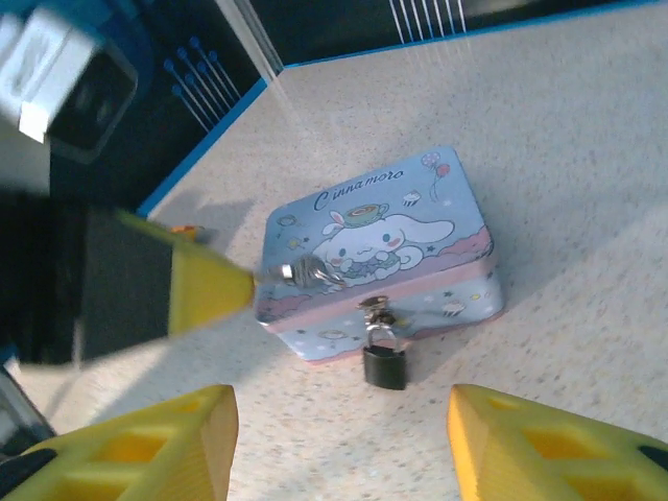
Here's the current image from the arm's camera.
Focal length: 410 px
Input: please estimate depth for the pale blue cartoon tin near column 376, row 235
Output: About 30.1 cm
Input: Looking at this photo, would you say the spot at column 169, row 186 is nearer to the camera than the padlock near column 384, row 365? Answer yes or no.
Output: No
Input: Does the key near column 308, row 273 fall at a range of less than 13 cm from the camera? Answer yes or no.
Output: No
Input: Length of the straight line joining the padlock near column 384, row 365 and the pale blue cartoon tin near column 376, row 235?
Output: About 9.4 cm
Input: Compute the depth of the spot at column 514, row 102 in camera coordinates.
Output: About 45.0 cm
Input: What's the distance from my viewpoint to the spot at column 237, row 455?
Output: About 31.9 cm
